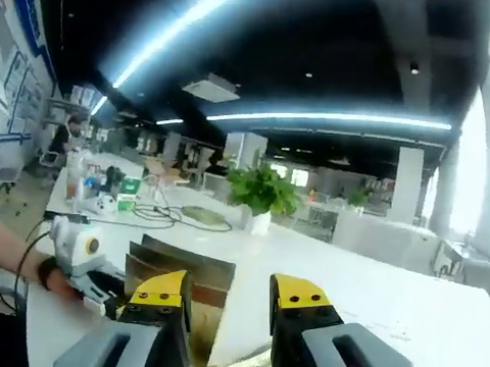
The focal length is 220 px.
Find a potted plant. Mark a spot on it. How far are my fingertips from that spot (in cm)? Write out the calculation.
Where the fingertips would meet: pixel (255, 260), depth ≈ 12.8 cm
Potted plant: pixel (259, 194), depth ≈ 91.2 cm
Forward = object depth − fingertip depth = 91.2 − 12.8 = 78.4 cm
Right of the fingertips ≈ 8.5 cm
Down from the fingertips ≈ 3.7 cm
Total distance = √(forward² + right² + down²) = √(78.4² + 8.5² + 3.7²) = 78.9 cm
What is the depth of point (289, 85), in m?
3.606
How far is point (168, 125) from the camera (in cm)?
531.5
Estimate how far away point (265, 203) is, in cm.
90.9
